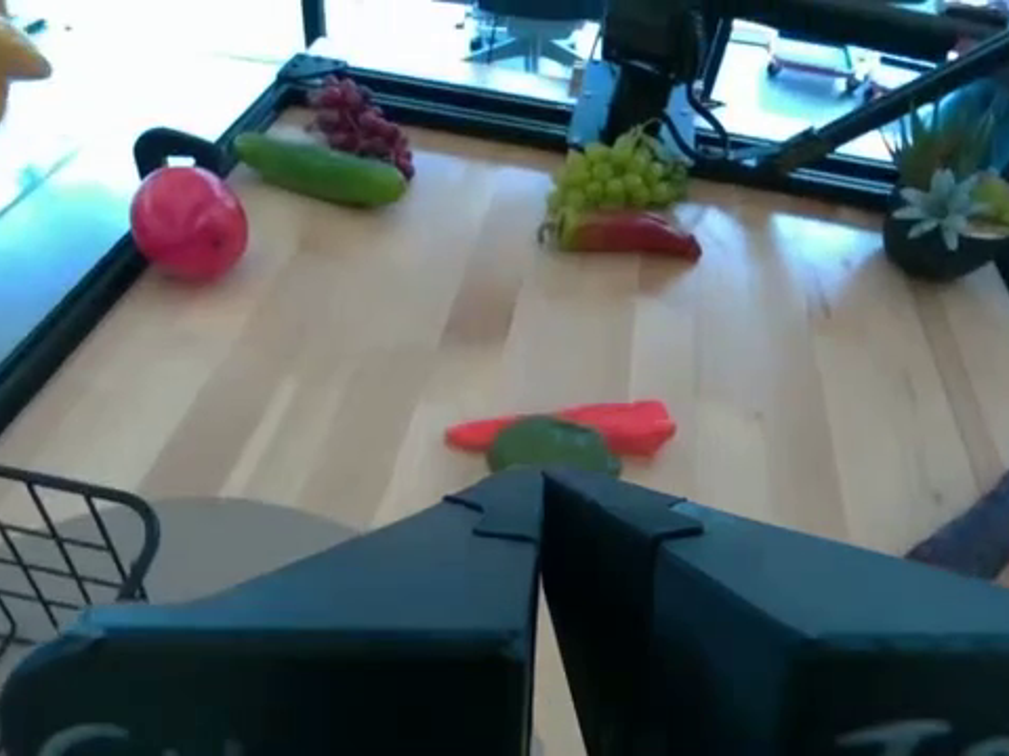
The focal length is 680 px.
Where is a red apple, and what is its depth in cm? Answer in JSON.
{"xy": [192, 223], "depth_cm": 49.9}
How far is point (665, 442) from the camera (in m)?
0.44
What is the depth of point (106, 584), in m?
0.34
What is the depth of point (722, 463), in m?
0.45
